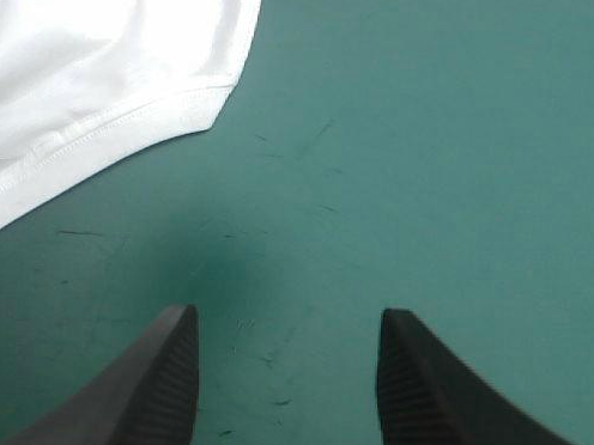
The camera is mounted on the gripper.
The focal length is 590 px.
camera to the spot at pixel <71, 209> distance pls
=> about 301 millimetres
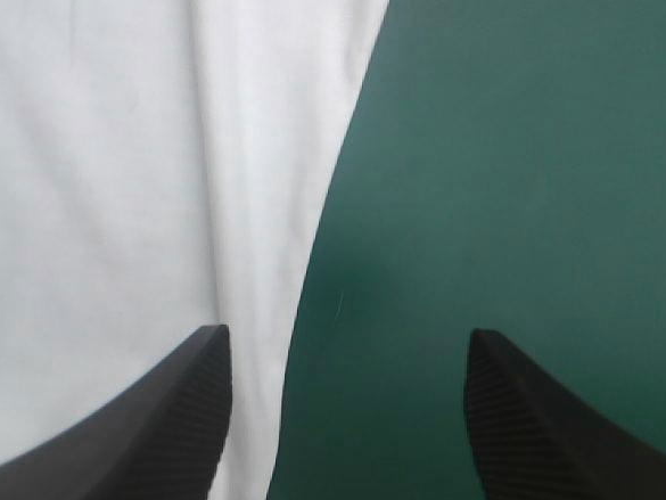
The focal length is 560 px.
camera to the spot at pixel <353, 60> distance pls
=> about 229 millimetres
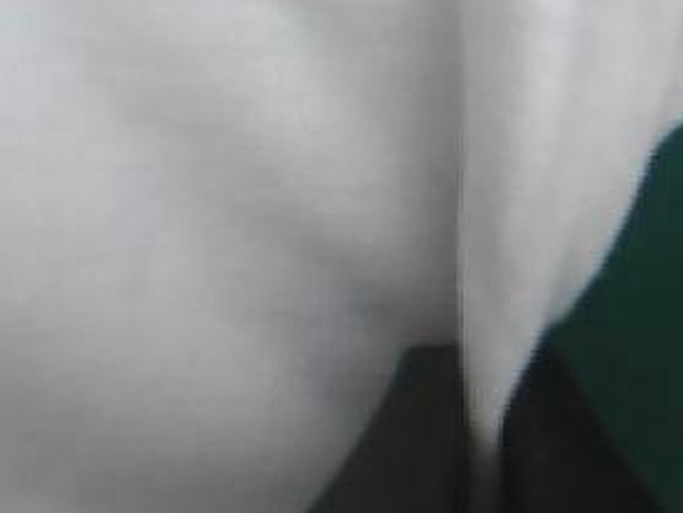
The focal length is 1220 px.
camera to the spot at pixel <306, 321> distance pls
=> about 122 millimetres
